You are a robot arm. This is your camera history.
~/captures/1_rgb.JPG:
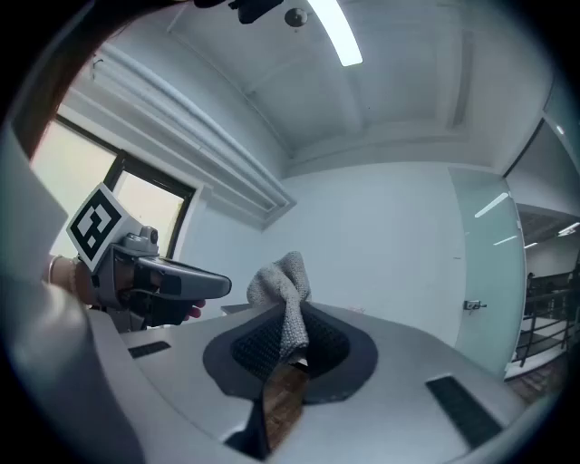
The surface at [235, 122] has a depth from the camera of 5.5 feet.
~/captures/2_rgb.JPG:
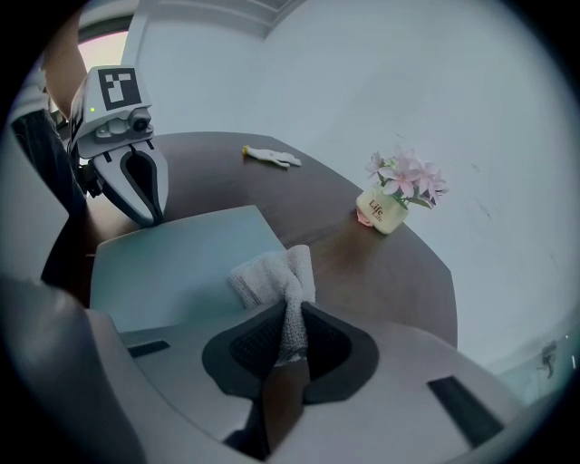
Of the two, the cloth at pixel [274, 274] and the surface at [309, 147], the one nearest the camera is the cloth at pixel [274, 274].
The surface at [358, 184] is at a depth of 1.7 feet.
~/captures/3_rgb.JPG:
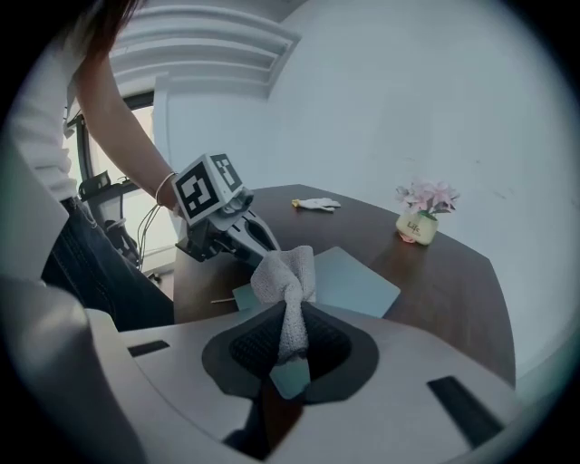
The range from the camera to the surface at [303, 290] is 0.4 feet.
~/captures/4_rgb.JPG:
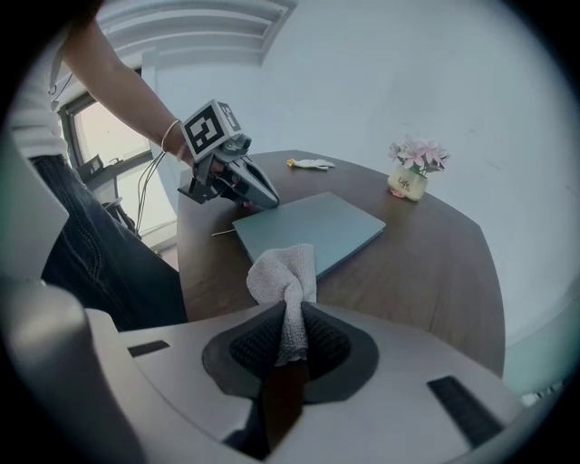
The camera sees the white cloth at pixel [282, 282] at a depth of 0.4 feet.
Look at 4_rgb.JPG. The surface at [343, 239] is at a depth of 0.6 feet.
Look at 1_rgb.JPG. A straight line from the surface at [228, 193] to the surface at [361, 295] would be 6.3 feet long.
